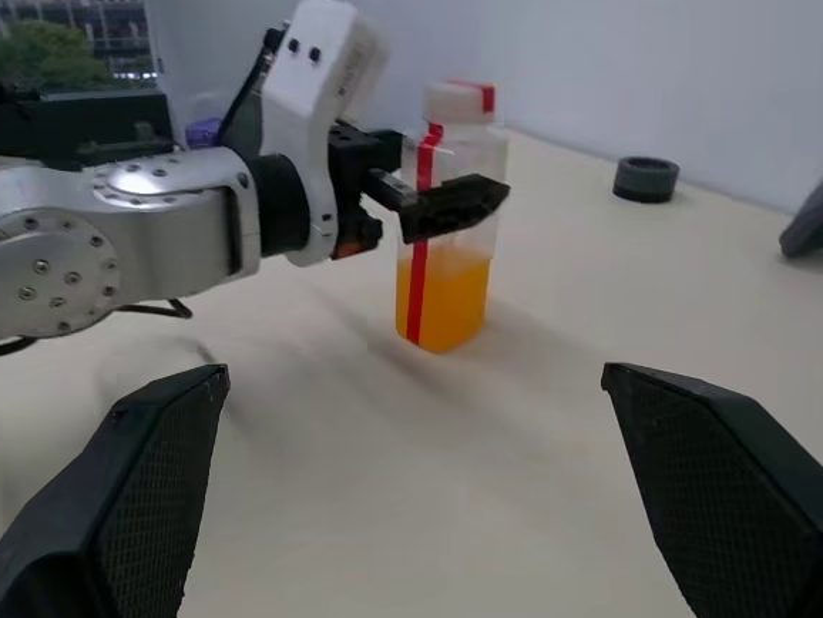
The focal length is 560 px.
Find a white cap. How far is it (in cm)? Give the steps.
Pixel: (450, 100)
Opposite edges: (459, 81), (459, 123)
Apparent size = 123 - 81 = 42 px
Actual size ≈ 2.2 cm
Depth = focal length · actual size / apparent size = 560 · 2.2 / 42 = 29.3 cm
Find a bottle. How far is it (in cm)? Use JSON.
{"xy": [444, 271], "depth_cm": 33.7}
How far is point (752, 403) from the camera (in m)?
0.075
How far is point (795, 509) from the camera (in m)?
0.060
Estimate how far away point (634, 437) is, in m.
0.095
